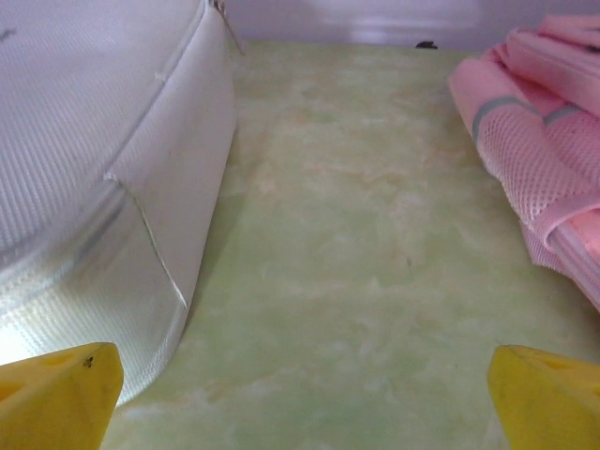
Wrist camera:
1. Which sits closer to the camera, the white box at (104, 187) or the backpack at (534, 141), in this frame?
The white box, by the look of it.
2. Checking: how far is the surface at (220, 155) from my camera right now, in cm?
The surface at (220, 155) sits about 23.3 centimeters away.
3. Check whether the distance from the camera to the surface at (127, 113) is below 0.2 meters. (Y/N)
Y
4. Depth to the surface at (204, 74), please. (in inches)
The surface at (204, 74) sits about 7.6 inches away.
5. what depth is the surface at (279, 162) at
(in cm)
Around 26.3 centimeters.
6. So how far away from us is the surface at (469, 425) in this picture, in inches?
It's about 6.0 inches away.
